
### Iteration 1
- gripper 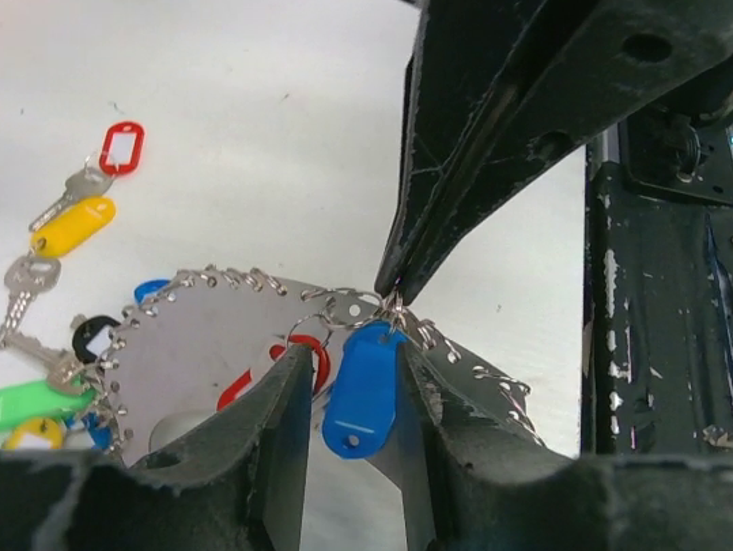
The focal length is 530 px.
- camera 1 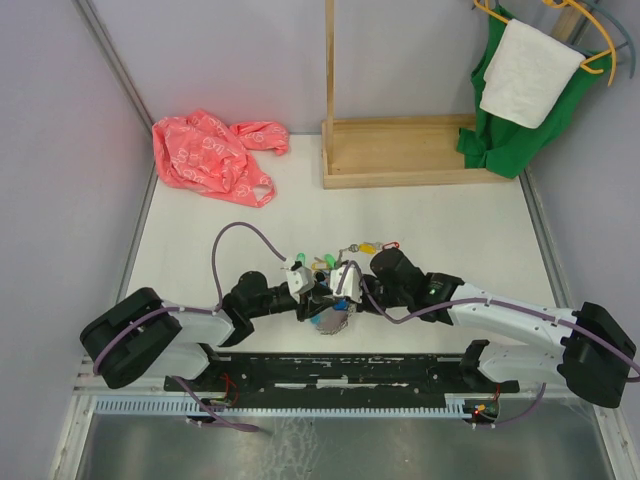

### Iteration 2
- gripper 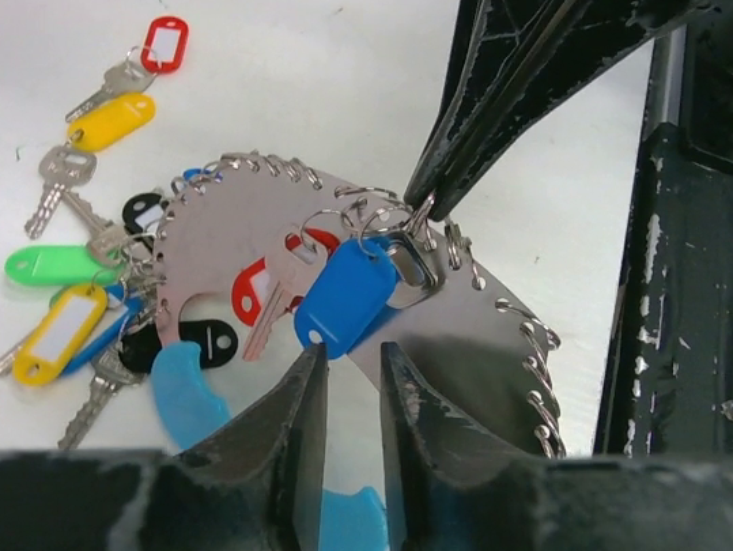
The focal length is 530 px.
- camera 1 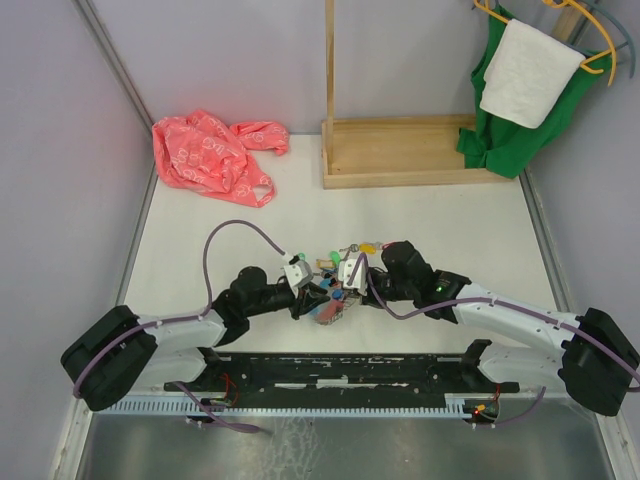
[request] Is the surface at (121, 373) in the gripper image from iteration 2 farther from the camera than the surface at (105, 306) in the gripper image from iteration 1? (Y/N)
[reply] N
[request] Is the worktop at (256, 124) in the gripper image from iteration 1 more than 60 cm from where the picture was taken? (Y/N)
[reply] N
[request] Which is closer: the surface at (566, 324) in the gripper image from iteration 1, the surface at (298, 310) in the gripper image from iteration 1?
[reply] the surface at (298, 310) in the gripper image from iteration 1
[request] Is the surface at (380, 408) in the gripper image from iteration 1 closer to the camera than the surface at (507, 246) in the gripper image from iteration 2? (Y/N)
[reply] Y
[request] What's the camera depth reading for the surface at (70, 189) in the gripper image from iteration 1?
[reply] 30.0 cm
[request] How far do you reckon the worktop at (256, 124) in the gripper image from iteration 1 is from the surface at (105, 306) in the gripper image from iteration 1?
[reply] 15.4 cm
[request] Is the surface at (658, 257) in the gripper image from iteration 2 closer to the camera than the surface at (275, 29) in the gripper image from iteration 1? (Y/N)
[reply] Y
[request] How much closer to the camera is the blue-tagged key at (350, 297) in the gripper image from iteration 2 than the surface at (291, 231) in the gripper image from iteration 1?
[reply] 13.5 cm
